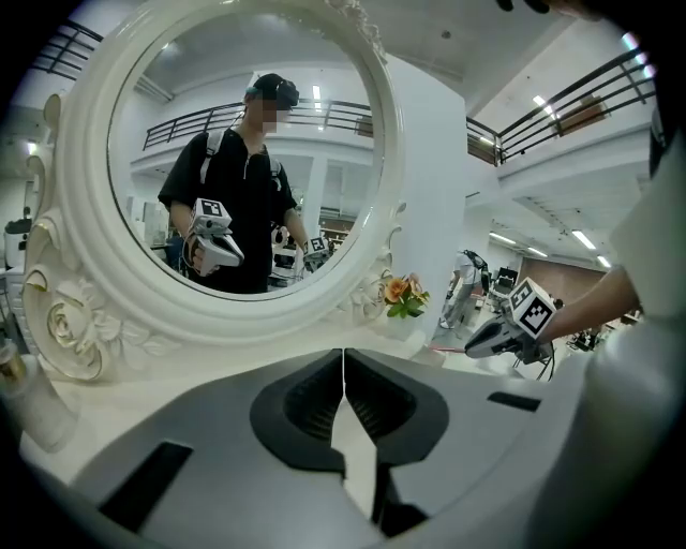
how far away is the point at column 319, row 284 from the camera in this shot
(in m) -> The camera is 0.273m from the point at column 319, row 284.
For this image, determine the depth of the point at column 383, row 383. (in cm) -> That's 6.4cm.
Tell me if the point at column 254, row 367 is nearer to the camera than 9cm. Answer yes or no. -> no
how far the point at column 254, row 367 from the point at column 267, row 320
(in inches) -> The distance is about 3.5in.
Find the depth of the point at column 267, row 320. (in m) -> It's 0.198m away.
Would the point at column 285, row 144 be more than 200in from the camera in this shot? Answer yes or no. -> no
